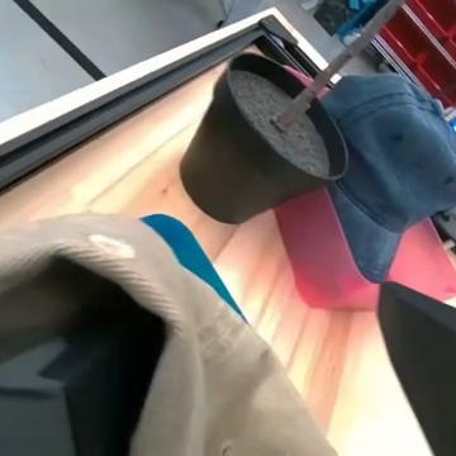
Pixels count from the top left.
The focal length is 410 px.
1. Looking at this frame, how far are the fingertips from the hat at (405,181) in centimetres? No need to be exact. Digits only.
30
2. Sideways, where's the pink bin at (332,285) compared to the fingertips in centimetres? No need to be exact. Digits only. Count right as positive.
+7
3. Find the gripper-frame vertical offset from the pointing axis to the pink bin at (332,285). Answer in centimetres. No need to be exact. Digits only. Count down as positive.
+10
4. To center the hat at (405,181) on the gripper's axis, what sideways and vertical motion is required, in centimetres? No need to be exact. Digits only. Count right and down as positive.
(+14, +3)
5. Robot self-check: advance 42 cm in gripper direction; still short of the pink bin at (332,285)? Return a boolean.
false
